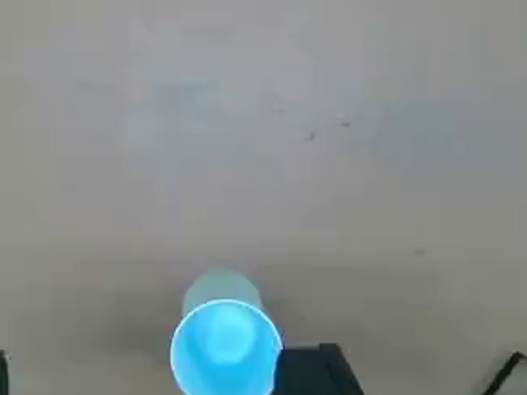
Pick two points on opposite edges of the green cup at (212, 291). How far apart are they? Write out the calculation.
Actual span ≈ 6.7 cm
Endpoints: (184, 294), (257, 288)
Apparent span = √((257 - 184)² + (294 - 288)²) = 73 px
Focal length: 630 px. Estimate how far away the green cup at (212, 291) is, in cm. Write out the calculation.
Distance = focal length × actual span / apparent span = 630 × 6.7 / 73 = 57.8 cm
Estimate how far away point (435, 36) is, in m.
0.577
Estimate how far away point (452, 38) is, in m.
0.576
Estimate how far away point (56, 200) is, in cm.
59.5
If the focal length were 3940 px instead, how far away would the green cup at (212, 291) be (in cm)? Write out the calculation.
Distance = focal length × actual span / apparent span = 3940 × 6.7 / 73 = 361.6 cm
